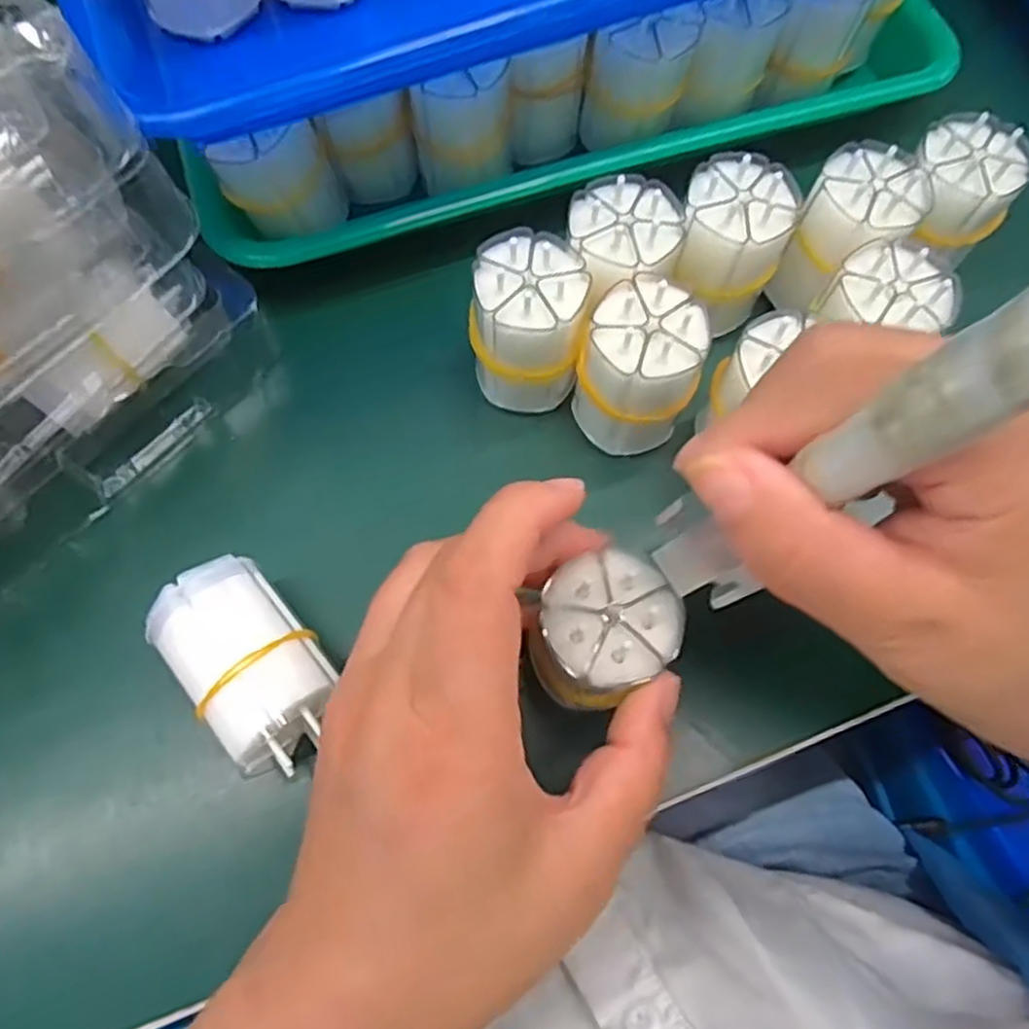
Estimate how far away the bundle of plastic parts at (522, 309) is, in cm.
25.9
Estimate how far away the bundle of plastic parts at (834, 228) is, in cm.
27.2
